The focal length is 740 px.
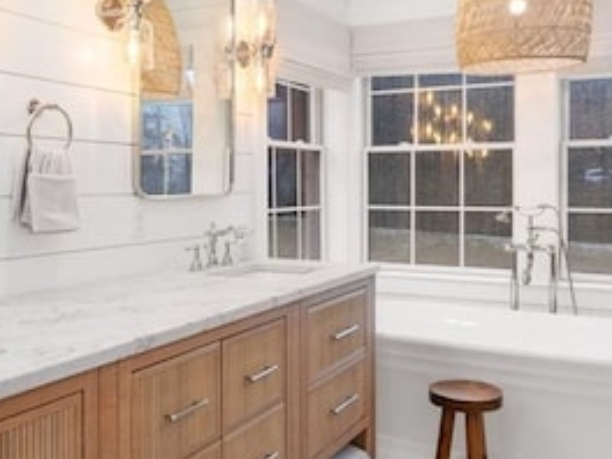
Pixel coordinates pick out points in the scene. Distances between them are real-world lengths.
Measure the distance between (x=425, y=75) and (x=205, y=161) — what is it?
2.01m

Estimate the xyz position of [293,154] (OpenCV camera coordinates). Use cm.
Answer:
(-8, -44, 423)

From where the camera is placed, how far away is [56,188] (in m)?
2.08

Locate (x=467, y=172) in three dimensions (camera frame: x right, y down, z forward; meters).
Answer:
(0.94, -0.34, 4.38)

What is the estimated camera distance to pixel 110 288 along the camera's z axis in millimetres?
2264

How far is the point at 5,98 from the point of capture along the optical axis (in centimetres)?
202

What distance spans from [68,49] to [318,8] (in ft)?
6.62

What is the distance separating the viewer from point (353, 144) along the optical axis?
15.1ft

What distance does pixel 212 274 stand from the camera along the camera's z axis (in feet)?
8.87

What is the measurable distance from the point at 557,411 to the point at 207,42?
199 cm

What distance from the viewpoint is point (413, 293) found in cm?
439

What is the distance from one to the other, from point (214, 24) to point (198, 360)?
161 cm

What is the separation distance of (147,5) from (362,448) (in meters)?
1.83

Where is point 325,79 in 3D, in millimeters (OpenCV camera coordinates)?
(108, -850, 4155)

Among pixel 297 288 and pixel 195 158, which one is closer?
pixel 297 288

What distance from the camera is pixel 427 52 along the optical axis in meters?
4.21

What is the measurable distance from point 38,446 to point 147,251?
132 centimetres

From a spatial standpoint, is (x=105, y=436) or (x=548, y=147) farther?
(x=548, y=147)

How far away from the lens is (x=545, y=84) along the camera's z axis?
4016mm

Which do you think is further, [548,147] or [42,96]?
[548,147]

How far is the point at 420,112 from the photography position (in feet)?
14.8

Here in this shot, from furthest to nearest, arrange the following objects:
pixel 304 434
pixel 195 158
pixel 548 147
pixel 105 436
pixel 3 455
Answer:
pixel 548 147 → pixel 195 158 → pixel 304 434 → pixel 105 436 → pixel 3 455

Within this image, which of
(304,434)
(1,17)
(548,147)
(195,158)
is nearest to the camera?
(1,17)
